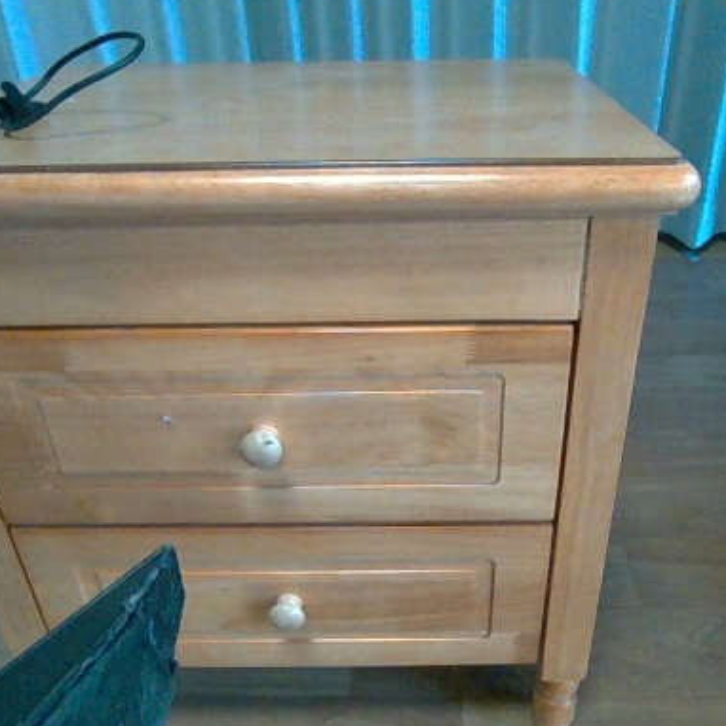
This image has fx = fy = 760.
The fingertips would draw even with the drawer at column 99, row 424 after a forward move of 32.0 cm.
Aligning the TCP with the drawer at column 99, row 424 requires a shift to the left.
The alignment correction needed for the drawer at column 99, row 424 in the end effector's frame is 20.6 cm to the left and 18.1 cm down.
